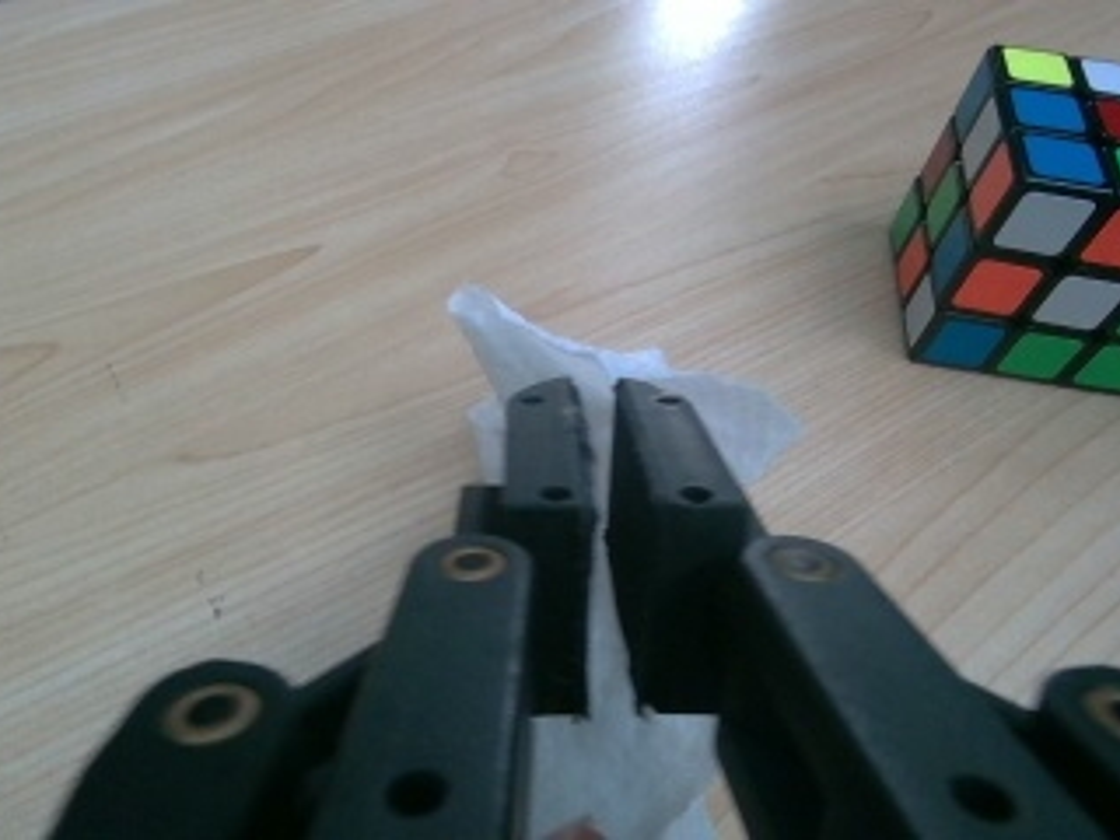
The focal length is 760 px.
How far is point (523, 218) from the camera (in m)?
0.23
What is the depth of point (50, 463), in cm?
17.3
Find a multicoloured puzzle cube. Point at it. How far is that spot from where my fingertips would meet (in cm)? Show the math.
Where the fingertips would meet: at (586, 471), depth ≈ 11.4 cm
Multicoloured puzzle cube: at (1079, 218), depth ≈ 15.7 cm
Ahead = object depth - fingertip depth = 15.7 - 11.4 = 4.3 cm
Right of the fingertips ≈ 10.7 cm
Down from the fingertips ≈ -5.0 cm
Total distance = √(ahead² + right² + down²) = √(4.3² + 10.7² + (-5.0)²) = 12.6 cm
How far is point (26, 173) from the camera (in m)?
0.23
